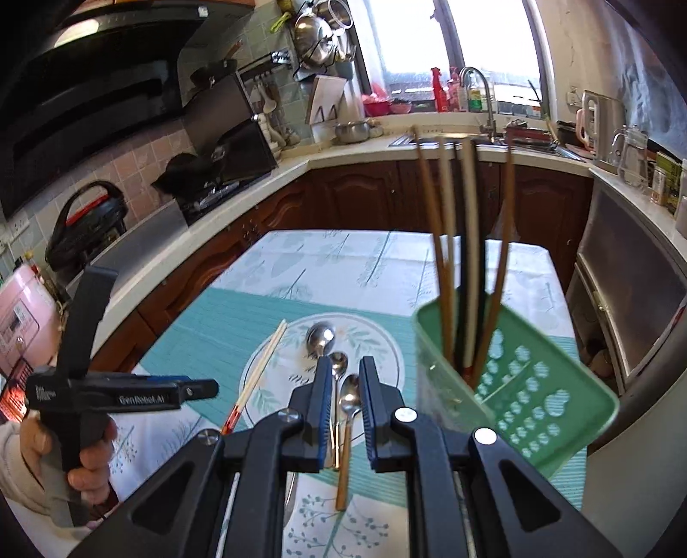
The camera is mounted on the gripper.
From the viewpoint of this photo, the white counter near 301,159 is 968 millimeters away.
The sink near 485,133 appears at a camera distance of 923 millimeters.
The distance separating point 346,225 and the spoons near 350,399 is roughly 893 millimeters.
